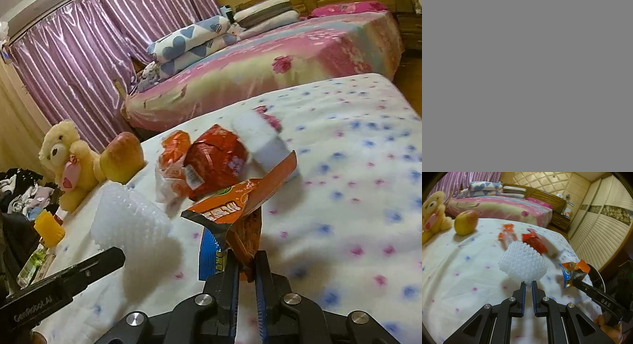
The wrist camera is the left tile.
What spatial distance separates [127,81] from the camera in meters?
2.381

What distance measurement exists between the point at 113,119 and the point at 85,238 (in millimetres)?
2344

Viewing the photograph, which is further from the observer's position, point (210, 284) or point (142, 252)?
point (142, 252)

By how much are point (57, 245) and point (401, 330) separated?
577 mm

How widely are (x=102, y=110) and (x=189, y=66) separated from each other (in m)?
1.221

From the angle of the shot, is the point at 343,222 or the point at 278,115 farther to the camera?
the point at 278,115

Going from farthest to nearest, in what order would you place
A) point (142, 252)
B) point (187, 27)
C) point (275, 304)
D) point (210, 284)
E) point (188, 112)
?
point (187, 27) > point (188, 112) > point (142, 252) > point (210, 284) > point (275, 304)

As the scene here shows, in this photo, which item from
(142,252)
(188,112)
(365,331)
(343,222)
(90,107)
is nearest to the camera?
(365,331)

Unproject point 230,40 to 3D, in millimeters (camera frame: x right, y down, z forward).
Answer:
(120, -1107, 1650)

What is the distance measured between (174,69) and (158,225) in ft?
5.911

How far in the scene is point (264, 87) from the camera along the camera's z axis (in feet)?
2.118

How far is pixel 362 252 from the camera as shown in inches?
4.23

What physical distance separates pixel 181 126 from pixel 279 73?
1.076ft

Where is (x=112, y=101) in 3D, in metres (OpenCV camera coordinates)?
(-1.146, -0.823, 2.326)

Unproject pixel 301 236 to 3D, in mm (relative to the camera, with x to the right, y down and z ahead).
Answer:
(62, 44, 142)

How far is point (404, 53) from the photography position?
1.231 m

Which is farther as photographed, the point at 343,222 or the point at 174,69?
the point at 174,69

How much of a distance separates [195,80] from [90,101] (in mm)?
1808

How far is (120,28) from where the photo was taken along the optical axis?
2.172 metres

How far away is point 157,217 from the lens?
17.7 centimetres

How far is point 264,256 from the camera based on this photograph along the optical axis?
107 mm

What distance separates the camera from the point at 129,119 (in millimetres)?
2011

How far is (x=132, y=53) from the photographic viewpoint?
234.6 centimetres
